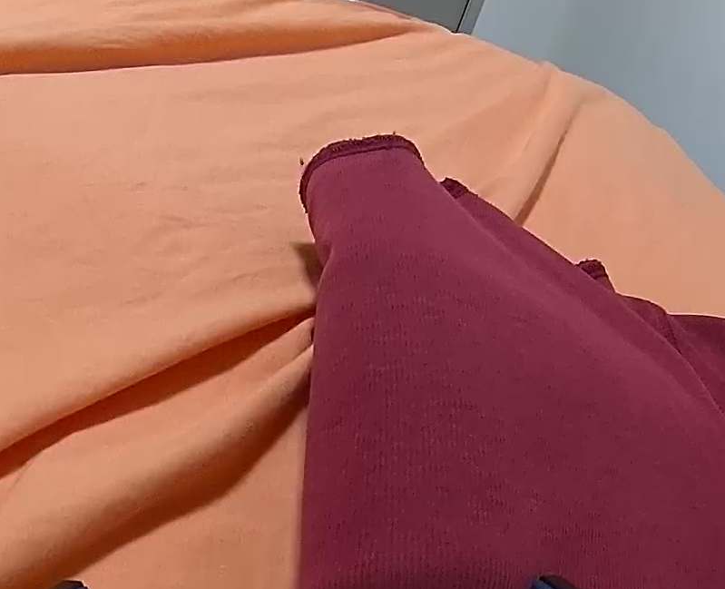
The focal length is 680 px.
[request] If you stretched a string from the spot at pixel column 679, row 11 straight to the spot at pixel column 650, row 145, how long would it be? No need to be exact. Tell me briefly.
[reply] Best guess: 1850 mm.
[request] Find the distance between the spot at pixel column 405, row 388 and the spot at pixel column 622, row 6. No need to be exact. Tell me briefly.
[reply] About 2773 mm apart.
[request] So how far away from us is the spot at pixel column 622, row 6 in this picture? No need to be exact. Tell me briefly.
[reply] The depth is 2420 mm.
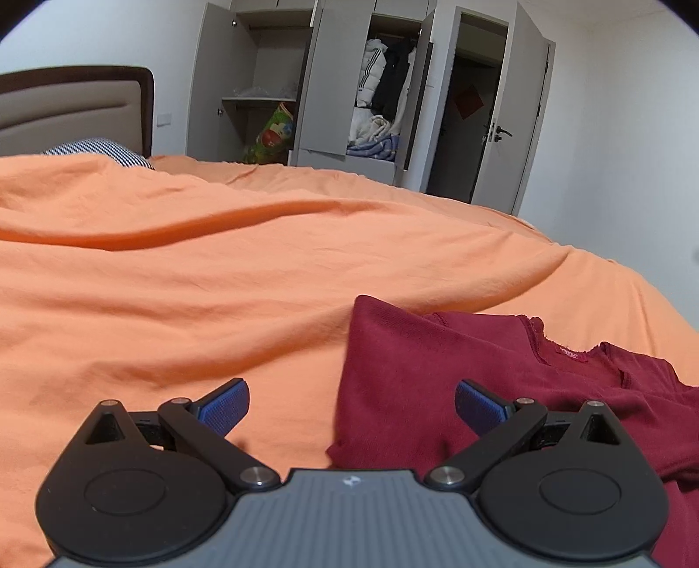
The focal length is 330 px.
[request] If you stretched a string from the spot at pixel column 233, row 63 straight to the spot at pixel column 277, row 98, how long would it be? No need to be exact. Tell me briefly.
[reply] Best guess: 689 mm.
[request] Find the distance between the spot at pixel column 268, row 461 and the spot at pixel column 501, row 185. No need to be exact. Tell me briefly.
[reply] About 2602 mm apart.
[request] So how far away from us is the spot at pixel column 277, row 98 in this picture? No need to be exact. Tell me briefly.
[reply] The depth is 2393 mm.
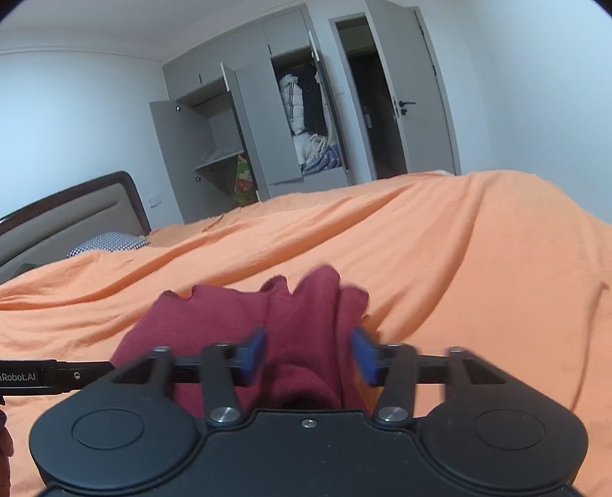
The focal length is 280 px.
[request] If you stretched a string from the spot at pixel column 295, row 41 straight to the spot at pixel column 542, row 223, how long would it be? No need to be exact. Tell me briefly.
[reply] Best guess: 2885 mm.
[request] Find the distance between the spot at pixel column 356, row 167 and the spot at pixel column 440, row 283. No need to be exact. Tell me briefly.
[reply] About 2594 mm apart.
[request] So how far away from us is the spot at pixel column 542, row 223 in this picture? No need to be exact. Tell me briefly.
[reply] The depth is 323 mm.
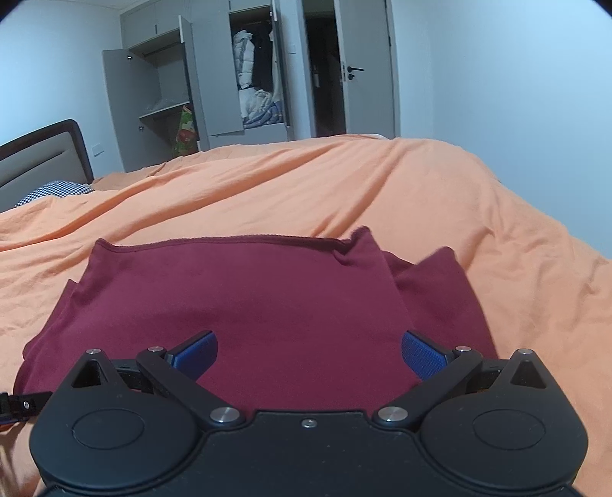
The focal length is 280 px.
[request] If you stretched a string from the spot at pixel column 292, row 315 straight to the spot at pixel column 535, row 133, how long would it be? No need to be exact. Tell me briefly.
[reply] Best guess: 1798 mm.
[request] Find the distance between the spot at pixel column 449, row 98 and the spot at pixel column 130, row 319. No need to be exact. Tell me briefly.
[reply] About 2819 mm apart.
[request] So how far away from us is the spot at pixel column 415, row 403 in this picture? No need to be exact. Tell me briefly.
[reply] The depth is 62 mm.
